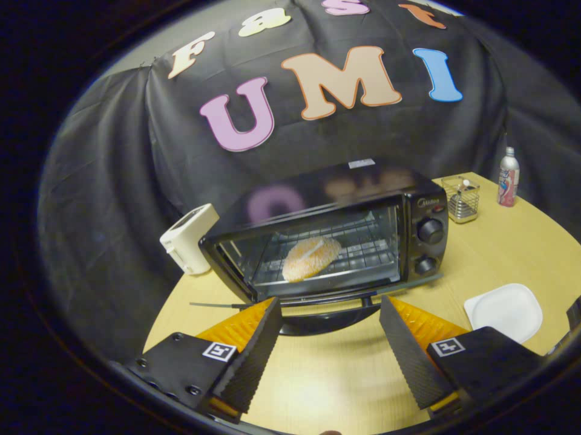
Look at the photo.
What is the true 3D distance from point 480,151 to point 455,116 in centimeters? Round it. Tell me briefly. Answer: The 3D distance between point 480,151 and point 455,116 comes to 21cm.
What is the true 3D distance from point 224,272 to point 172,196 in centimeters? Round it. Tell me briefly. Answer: The 3D distance between point 224,272 and point 172,196 comes to 81cm.
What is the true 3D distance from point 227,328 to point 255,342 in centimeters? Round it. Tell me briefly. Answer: The 3D distance between point 227,328 and point 255,342 comes to 2cm.
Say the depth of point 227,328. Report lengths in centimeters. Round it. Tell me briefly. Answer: The estimated depth of point 227,328 from the camera is 9cm.
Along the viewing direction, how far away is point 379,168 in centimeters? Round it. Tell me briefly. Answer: Point 379,168 appears at a camera distance of 29cm.
